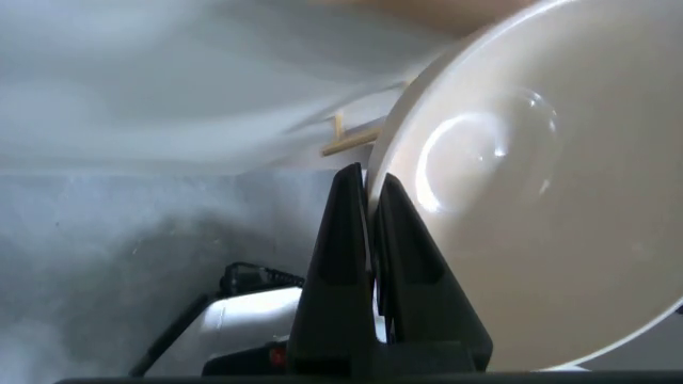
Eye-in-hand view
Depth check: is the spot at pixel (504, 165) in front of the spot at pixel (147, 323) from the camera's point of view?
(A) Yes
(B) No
A
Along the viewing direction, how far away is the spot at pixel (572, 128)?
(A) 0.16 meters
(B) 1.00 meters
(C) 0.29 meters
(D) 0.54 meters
A
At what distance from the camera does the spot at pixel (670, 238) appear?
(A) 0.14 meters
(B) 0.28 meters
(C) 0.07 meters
A
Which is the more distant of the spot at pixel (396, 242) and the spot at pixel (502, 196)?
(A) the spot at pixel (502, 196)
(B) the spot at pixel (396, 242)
A
